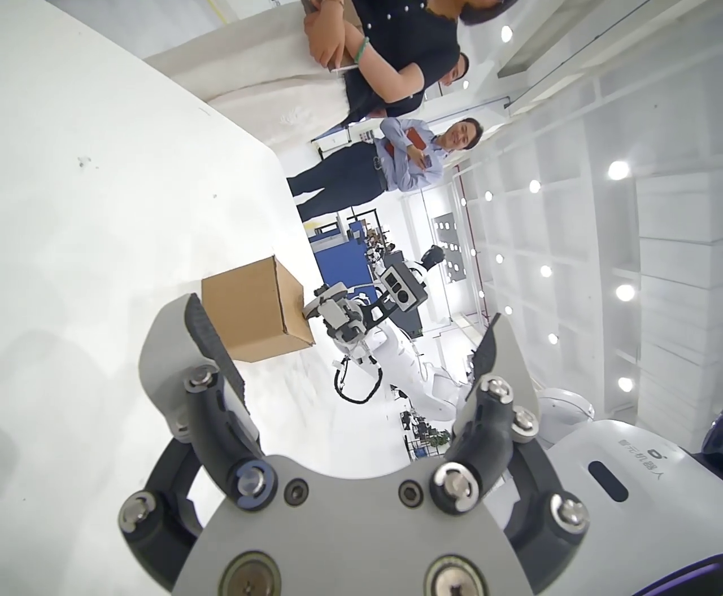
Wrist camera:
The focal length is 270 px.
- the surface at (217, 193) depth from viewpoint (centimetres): 35.5
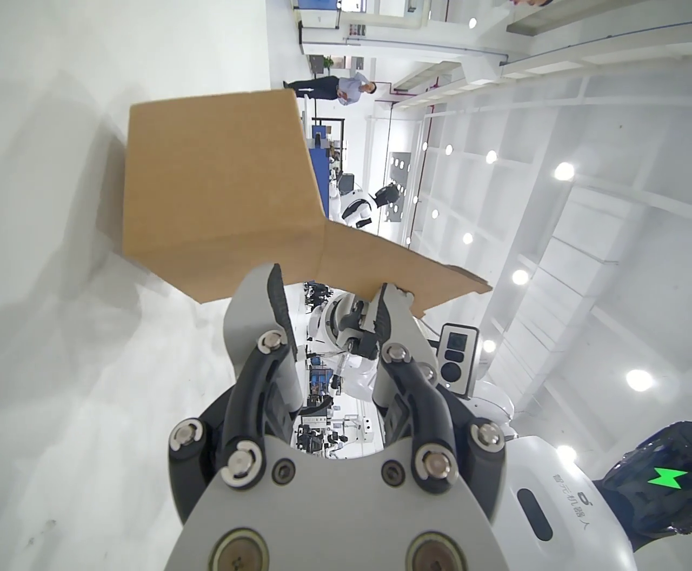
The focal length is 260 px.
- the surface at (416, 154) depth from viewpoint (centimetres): 695.7
